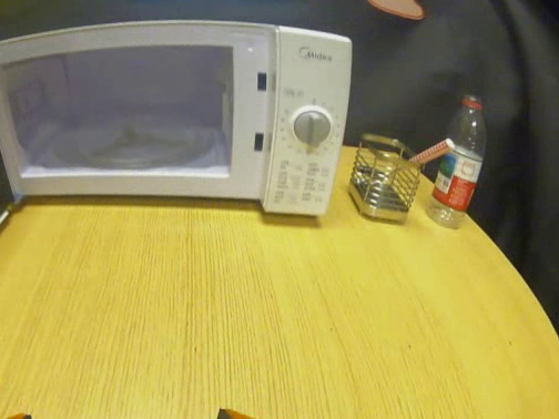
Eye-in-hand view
What's the distance between the point at (239, 80) and the point at (339, 407)? [millimetres] Number only.
348
Is the distance from the camera to the point at (161, 410) greater than the distance to the point at (130, 163)? Write 1 for yes and 0 for no.
0
Estimate how far from the lens the point at (339, 407) is. [millimetres] Number only.
234
Is the point at (186, 343) less than 400 mm away from where the picture was taken? Write 1 for yes and 0 for no.
1
How much is the distance from the point at (186, 343) to the point at (94, 325)? [millimetres] Number only.
81
What's the camera depth reading for the point at (94, 325)? [millimetres] Number only.
254
